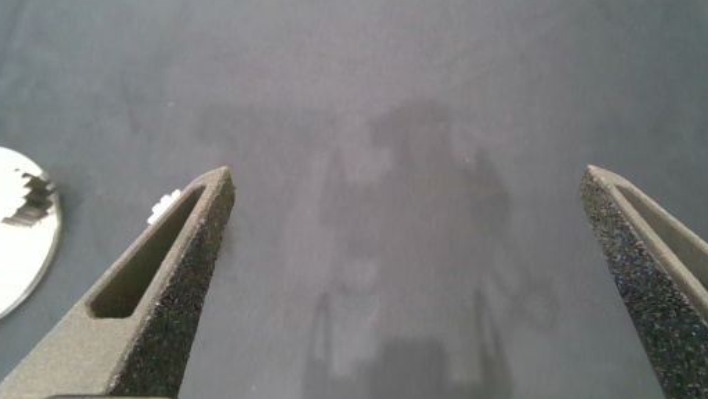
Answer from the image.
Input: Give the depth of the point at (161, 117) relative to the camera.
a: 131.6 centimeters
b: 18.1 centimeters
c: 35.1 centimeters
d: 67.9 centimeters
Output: c
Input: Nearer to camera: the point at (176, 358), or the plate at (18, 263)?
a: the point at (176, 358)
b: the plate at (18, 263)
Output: a
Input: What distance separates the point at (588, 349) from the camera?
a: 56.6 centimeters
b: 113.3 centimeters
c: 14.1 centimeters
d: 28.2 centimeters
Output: d
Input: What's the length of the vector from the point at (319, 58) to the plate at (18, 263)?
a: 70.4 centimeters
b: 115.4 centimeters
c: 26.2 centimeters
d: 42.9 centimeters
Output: c
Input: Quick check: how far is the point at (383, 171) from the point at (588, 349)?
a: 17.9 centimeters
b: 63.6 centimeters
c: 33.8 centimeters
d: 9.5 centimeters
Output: a
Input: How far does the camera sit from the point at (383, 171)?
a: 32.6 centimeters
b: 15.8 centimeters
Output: a
